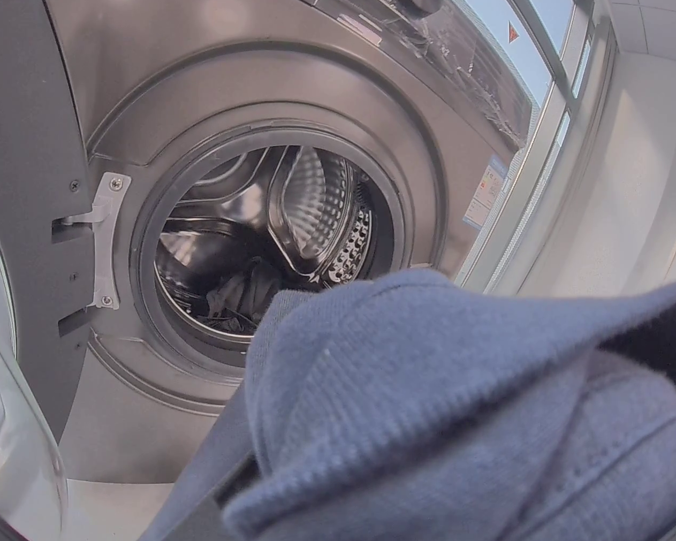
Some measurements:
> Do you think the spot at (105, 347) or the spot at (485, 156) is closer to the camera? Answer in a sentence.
Between the spot at (485, 156) and the spot at (105, 347), the nearer to the camera turns out to be the spot at (105, 347).
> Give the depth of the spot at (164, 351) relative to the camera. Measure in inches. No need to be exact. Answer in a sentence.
The distance from the camera to the spot at (164, 351) is 11 in.
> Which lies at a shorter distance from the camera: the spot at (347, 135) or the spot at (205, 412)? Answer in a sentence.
The spot at (347, 135) and the spot at (205, 412) differ in depth, and the closer of them is the spot at (347, 135).
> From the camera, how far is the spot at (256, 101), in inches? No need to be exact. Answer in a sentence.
The spot at (256, 101) is at a depth of 8 in.
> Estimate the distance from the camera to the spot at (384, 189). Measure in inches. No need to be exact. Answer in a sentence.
From the viewpoint of this photo, the spot at (384, 189) is 12 in away.
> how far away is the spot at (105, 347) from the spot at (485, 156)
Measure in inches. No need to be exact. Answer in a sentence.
The segment joining the spot at (485, 156) and the spot at (105, 347) has a length of 21 in.
